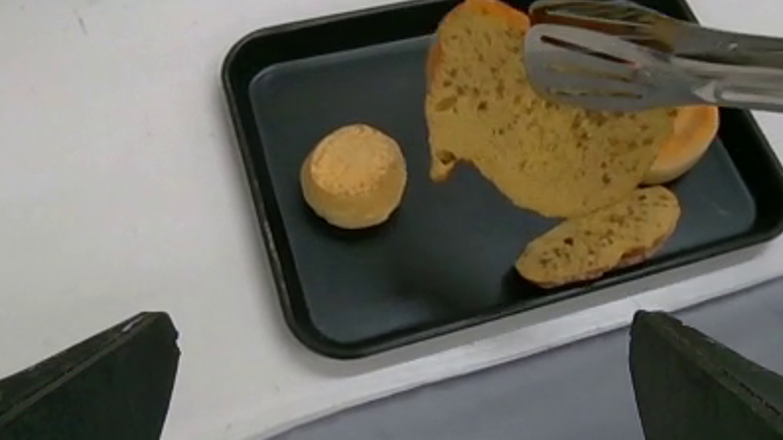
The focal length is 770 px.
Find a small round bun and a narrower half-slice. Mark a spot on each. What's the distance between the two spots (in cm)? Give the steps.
Small round bun: pixel (355, 176), depth ~ 46.3 cm
Narrower half-slice: pixel (596, 235), depth ~ 46.6 cm
Gap in the image plane ~ 14.9 cm
Depth gap = 46.6 - 46.3 = 0.3 cm
Total distance = sqrt(gap in the image plane**2 + depth gap**2) = sqrt(14.9**2 + 0.3**2) = 14.9 cm
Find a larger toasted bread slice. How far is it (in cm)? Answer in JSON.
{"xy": [531, 135], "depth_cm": 36.5}
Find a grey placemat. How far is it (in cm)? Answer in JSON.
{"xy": [580, 421], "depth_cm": 44.8}
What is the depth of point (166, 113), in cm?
51.6
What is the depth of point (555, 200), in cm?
37.7
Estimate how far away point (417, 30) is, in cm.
55.8
